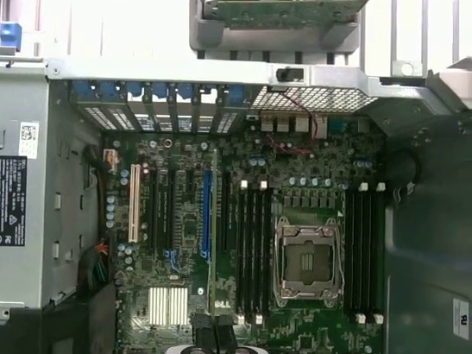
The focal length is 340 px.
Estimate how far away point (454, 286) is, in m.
0.288
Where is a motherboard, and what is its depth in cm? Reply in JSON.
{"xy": [252, 225], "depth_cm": 38.9}
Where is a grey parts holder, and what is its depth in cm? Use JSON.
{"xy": [210, 33], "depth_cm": 39.3}
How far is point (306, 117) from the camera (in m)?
0.367
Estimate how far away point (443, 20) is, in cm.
42.2
